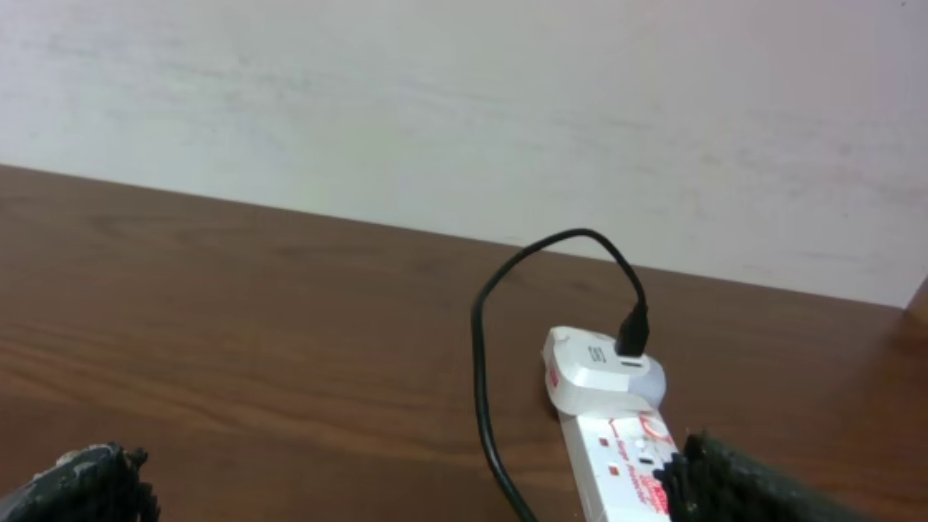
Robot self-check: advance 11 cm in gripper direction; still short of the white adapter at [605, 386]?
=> yep
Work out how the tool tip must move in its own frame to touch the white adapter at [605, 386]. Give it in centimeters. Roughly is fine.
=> 13 cm right / 12 cm down / 20 cm forward
